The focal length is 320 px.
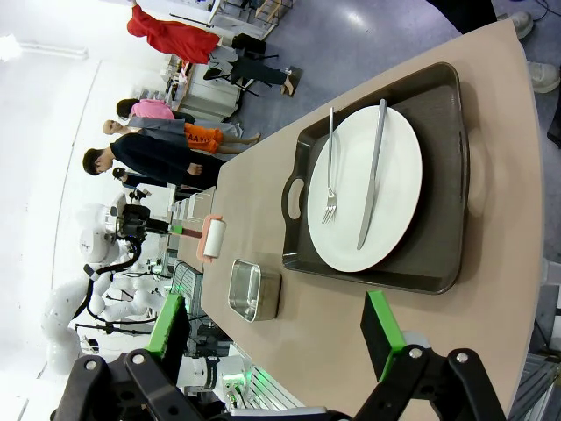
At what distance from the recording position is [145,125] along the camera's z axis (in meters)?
2.868

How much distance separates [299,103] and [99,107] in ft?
10.755

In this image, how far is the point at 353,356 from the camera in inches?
17.34

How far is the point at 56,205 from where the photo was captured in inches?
148.06

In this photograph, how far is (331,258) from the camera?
50.2cm

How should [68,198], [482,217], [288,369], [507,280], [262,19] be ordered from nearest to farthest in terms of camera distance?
[507,280], [482,217], [288,369], [262,19], [68,198]

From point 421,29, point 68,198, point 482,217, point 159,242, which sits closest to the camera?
point 482,217

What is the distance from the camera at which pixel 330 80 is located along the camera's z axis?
7.433ft

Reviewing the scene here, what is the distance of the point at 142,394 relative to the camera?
88 millimetres

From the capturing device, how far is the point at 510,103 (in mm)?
278

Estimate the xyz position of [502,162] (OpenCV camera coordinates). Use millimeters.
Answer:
(241, -58, 286)

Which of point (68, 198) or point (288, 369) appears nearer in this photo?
point (288, 369)

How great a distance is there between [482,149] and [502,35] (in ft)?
0.518

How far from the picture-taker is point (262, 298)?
640mm

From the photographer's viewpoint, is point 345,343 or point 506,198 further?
point 345,343

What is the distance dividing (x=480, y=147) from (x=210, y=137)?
314.4cm

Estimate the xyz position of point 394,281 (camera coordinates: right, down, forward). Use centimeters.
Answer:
(14.3, 8.3, 38.3)

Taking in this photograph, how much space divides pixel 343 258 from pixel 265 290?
22.5cm

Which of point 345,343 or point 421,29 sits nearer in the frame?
point 345,343

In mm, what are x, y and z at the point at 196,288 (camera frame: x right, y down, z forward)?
(-587, 497, 2115)

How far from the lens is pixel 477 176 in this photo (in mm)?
315

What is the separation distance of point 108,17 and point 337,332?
472.4cm

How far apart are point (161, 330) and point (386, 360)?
0.298 feet
